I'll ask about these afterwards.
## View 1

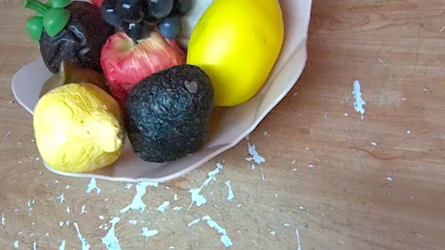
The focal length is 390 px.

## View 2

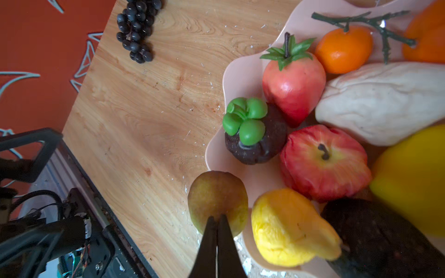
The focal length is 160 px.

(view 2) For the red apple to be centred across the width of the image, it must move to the left.
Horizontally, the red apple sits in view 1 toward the left.
